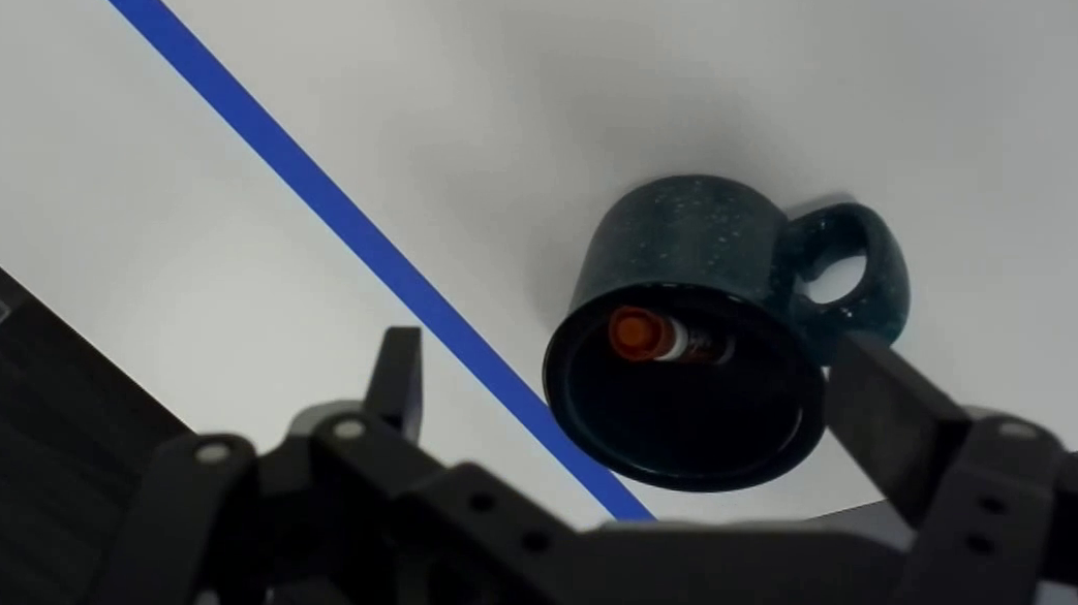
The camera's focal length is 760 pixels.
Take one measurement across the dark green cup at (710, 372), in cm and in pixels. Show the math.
True size ≈ 12.2 cm
Endpoints: (664, 486), (778, 208)
Size in the image = sqrt((778 - 664)^2 + (486 - 208)^2) = 300 px
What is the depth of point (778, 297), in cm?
26.0
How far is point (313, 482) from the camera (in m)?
0.111
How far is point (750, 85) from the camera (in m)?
0.298
